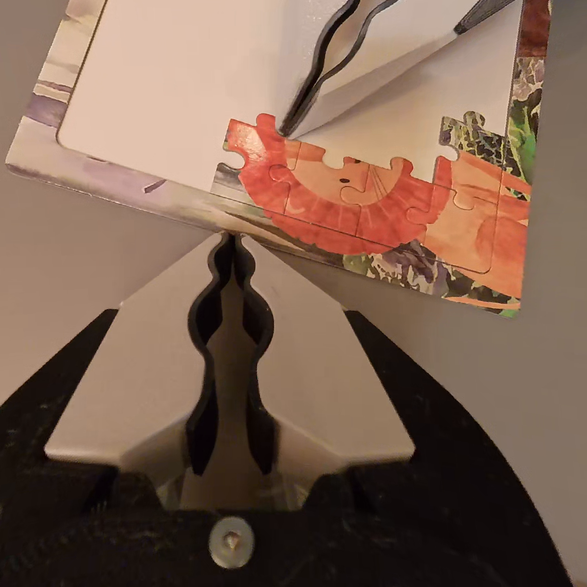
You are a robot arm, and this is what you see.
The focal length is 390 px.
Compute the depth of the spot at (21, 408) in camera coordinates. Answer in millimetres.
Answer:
Around 66 mm.
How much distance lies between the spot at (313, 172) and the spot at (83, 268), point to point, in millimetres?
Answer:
101 mm
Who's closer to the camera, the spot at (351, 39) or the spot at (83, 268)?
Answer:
the spot at (83, 268)
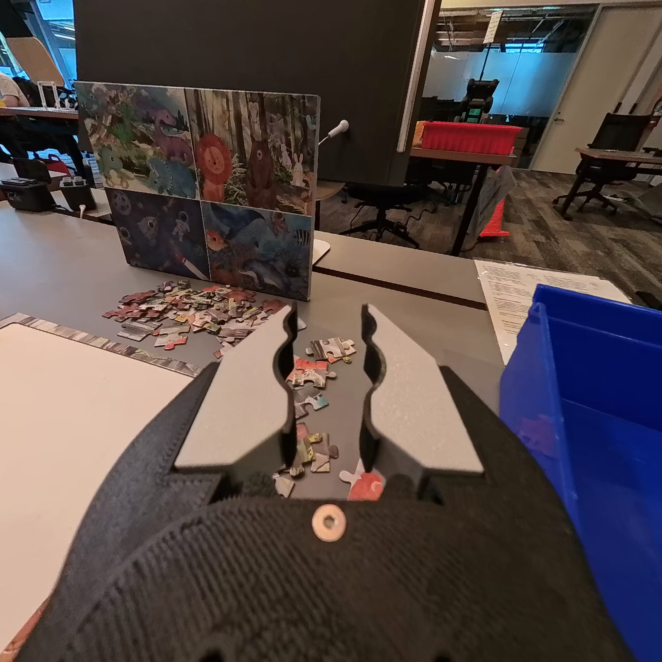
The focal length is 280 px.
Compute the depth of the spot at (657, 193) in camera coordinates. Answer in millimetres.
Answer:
Around 3451 mm.
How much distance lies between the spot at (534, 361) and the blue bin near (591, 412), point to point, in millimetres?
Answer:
134 mm
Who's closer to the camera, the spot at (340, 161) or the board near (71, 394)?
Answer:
the board near (71, 394)
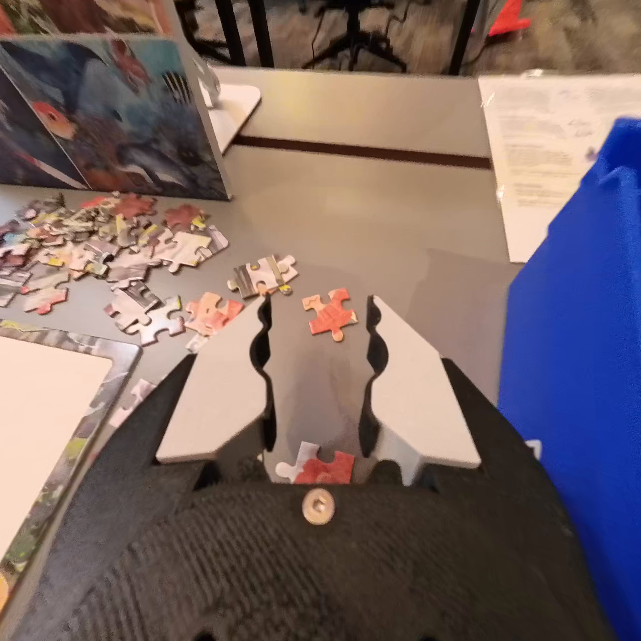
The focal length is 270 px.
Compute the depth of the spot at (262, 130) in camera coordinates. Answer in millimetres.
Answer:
Around 310 mm.
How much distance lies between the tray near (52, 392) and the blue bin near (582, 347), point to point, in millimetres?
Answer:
287 mm
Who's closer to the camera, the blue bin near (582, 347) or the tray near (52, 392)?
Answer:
the blue bin
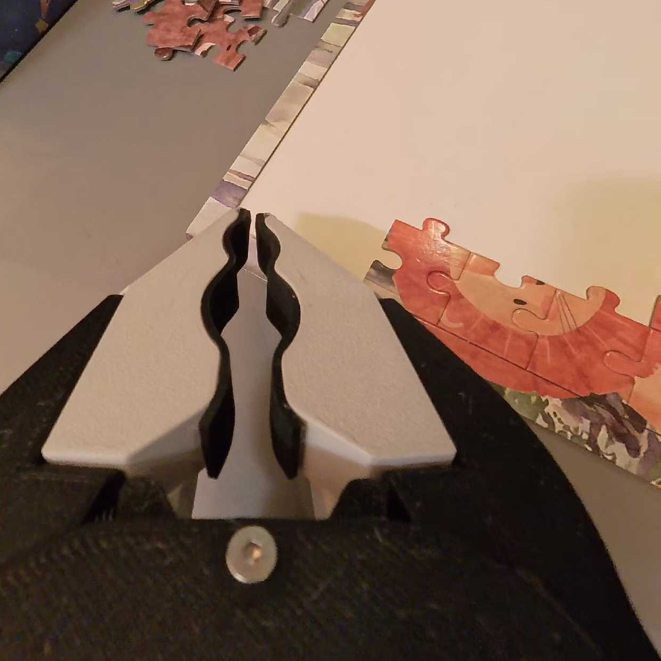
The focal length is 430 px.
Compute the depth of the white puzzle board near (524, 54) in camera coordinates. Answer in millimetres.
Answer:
Around 202 mm.
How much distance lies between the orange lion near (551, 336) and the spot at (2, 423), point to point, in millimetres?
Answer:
168 mm
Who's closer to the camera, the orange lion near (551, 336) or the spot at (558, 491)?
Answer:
the spot at (558, 491)
